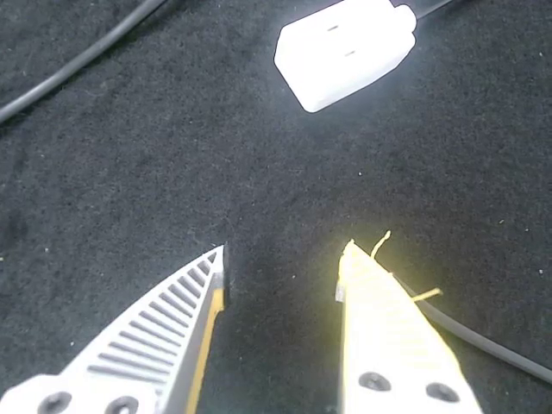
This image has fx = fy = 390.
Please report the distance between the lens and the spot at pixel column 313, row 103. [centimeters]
Along the camera's viewing axis, the spot at pixel column 313, row 103 is 15.7 centimeters out.
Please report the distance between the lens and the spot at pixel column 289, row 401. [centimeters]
Along the camera's viewing axis, the spot at pixel column 289, row 401 is 13.9 centimeters out.
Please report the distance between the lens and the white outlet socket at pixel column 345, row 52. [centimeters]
Along the camera's viewing axis, the white outlet socket at pixel column 345, row 52 is 14.8 centimeters out.
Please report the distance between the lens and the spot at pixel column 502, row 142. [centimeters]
Along the camera's viewing axis, the spot at pixel column 502, row 142 is 17.0 centimeters out.
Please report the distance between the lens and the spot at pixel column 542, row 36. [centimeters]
Along the camera's viewing axis, the spot at pixel column 542, row 36 is 18.6 centimeters out.
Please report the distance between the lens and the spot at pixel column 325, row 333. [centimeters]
Along the camera's viewing axis, the spot at pixel column 325, row 333 is 14.4 centimeters out.
